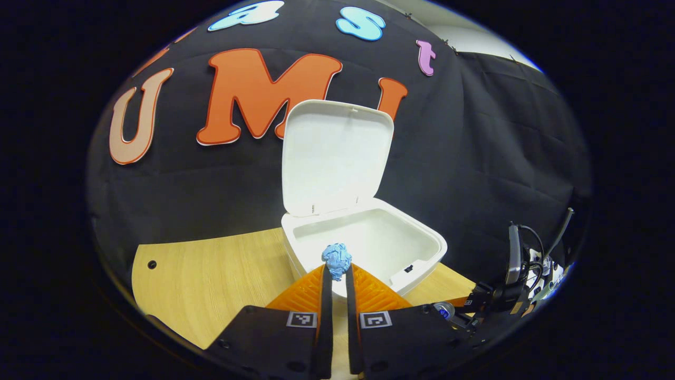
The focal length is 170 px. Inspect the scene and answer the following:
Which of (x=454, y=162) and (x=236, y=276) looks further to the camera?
(x=454, y=162)

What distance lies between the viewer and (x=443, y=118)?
59.5 centimetres

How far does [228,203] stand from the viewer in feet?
1.436

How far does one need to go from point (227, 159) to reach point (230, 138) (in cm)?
6.6

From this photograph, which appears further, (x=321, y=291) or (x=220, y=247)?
(x=220, y=247)

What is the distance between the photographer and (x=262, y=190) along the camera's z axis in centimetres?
46.9

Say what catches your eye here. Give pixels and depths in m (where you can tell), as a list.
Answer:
- crumpled paper (337, 259): 0.130 m
- bin (417, 264)

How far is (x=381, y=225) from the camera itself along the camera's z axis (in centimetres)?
33.7

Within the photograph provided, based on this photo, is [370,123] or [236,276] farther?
[236,276]

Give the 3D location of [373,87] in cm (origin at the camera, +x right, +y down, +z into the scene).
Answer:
(12.2, -41.1, 45.8)

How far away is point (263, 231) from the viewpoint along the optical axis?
0.618m

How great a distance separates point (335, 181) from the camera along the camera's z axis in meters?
0.288

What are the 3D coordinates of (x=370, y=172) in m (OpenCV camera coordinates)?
(0.065, -0.048, 0.324)

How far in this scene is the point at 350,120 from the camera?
9.53 inches

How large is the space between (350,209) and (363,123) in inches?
7.20

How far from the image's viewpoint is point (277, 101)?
13.86 inches

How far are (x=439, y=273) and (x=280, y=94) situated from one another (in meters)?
0.824

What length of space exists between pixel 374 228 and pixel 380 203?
0.201ft
